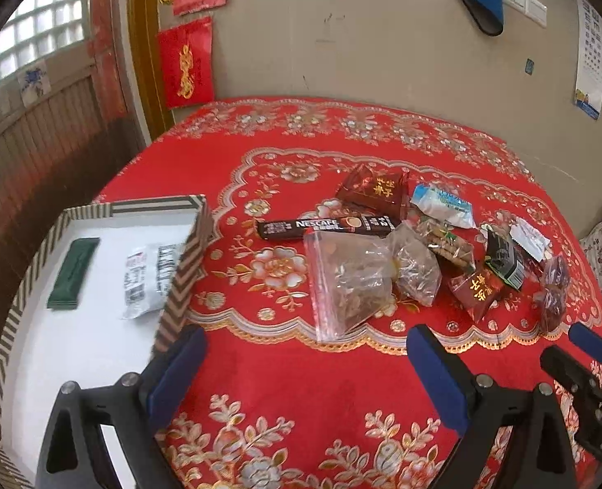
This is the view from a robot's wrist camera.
Could you estimate how far the spot at (275, 241) is from the camera (cm)? A rough figure will do. 23
I'd like the distance from the camera to the spot at (429, 145). In cm, please. A rough figure will do. 39
The spot at (399, 301) vs the spot at (451, 94), which is nearer the lens? spot at (399, 301)
Depth order question: does the spot at (274, 53) come after the spot at (262, 316) going away from the camera? Answer yes or no. yes
the depth at the spot at (281, 115) (cm)? A rough figure will do. 46
How much distance lies between the spot at (275, 241) and the spot at (429, 145), point to point (cm)? A rough figure will do. 36
